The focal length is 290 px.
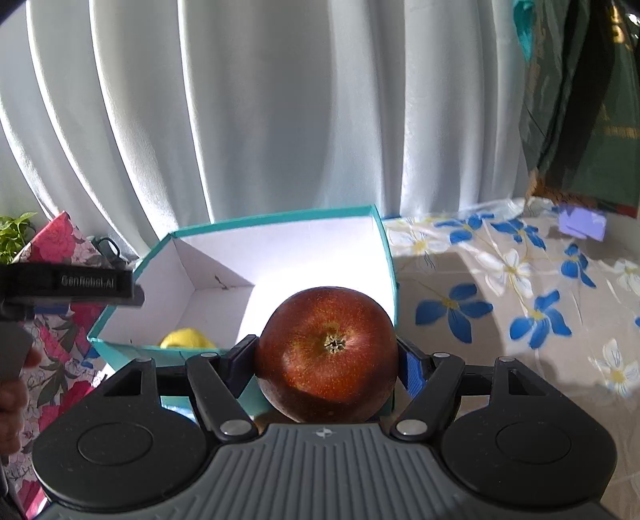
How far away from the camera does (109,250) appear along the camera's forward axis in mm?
549

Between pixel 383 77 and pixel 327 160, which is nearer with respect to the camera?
pixel 383 77

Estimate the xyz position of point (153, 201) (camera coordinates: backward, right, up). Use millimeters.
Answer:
(-462, -303, 120)

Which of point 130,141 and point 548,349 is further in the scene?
point 130,141

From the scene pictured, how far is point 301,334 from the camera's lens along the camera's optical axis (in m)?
0.110

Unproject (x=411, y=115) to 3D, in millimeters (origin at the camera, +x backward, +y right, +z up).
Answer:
(-419, 142, 248)

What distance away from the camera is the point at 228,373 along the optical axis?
0.320 feet

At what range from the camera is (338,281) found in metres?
0.411

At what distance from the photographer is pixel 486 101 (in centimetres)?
38.6

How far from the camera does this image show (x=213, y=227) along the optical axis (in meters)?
0.373

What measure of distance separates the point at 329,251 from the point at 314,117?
22.4cm

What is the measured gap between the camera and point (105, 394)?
6.0 centimetres

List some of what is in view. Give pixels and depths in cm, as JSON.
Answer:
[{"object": "red apple", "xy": [326, 352], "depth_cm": 10.6}]

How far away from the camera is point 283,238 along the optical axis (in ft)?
1.236

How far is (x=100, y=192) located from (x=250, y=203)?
0.306 m

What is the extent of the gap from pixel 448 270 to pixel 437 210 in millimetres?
171

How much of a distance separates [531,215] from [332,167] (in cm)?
40.0

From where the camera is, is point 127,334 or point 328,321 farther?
point 127,334
